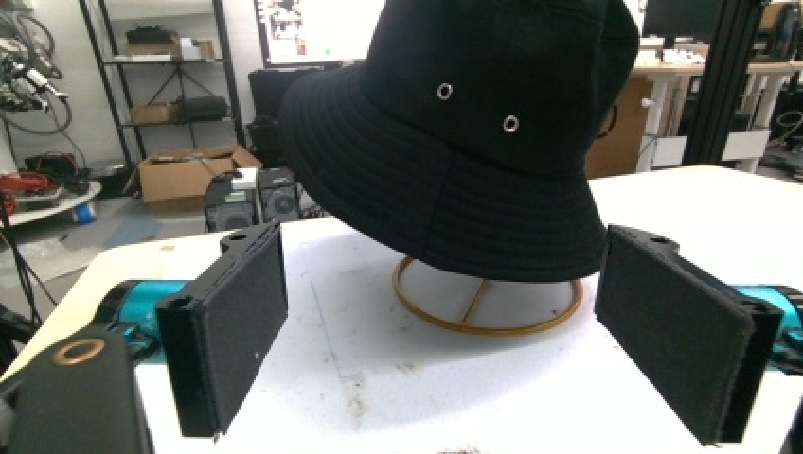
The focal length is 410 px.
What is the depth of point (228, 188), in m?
1.58
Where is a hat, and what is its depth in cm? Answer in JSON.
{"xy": [438, 135], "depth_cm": 22.7}
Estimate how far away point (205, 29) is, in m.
2.72
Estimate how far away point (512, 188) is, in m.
0.24
